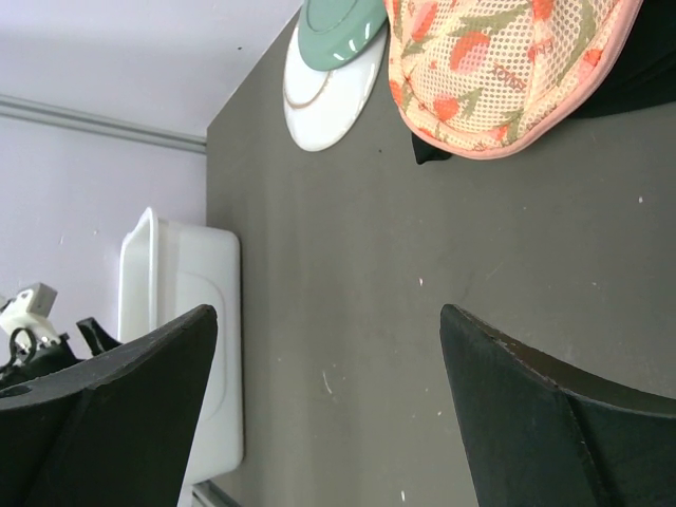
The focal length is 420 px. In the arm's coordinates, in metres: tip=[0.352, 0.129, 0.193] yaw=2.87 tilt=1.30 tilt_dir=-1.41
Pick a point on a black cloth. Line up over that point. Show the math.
Black cloth: pixel (639, 81)
Going straight down, the gripper lands at: (574, 322)
Error right in the image ≈ 0.056 m
Error up in the image ≈ 0.123 m
Image right, in the arm's axes = (cos(yaw), sin(yaw)) = (cos(2.87), sin(2.87)) = (-0.963, 0.268)
Image up, in the arm's axes = (-sin(yaw), cos(yaw)) = (-0.268, -0.963)
Move = error right * image right + error up * image up = 0.056 * (-0.963, 0.268) + 0.123 * (-0.268, -0.963) = (-0.087, -0.103) m
Goal = tip + move = (0.352, 0.129) + (-0.087, -0.103) = (0.265, 0.026) m
Length of the move = sqrt((-0.087)^2 + (-0.103)^2) = 0.135 m
Lined up before moving (within 0.02 m)? 0.135 >= 0.02, so no
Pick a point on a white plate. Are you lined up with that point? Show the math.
White plate: pixel (324, 102)
Going straight down, the gripper lands at: (574, 322)
Error right in the image ≈ -0.232 m
Error up in the image ≈ 0.251 m
Image right, in the arm's axes = (cos(yaw), sin(yaw)) = (cos(2.87), sin(2.87)) = (-0.963, 0.268)
Image up, in the arm's axes = (-sin(yaw), cos(yaw)) = (-0.268, -0.963)
Move = error right * image right + error up * image up = -0.232 * (-0.963, 0.268) + 0.251 * (-0.268, -0.963) = (0.156, -0.304) m
Goal = tip + move = (0.352, 0.129) + (0.156, -0.304) = (0.508, -0.175) m
Length of the move = sqrt(0.156^2 + (-0.304)^2) = 0.342 m
Lined up (within 0.02 m)? 0.342 >= 0.02, so no
